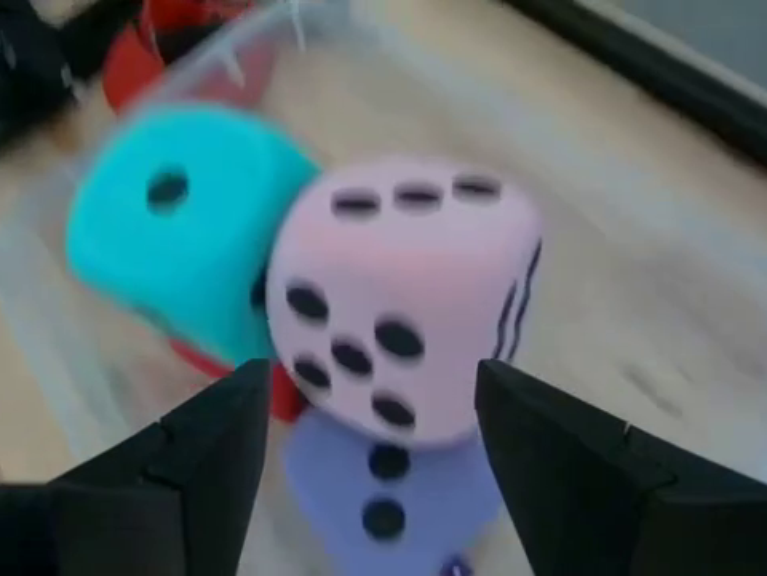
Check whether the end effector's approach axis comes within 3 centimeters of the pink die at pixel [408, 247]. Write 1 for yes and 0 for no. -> 1
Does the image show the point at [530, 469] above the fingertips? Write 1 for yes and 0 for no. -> 0.
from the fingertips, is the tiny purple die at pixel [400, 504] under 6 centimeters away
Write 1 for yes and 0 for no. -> 0
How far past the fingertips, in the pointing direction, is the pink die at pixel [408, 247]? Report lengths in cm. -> Approx. 5 centimeters.
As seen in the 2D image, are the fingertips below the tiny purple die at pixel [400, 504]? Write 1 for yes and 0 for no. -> 0.
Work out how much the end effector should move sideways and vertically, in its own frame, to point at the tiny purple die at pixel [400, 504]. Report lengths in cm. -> 2 centimeters to the right; 9 centimeters down.
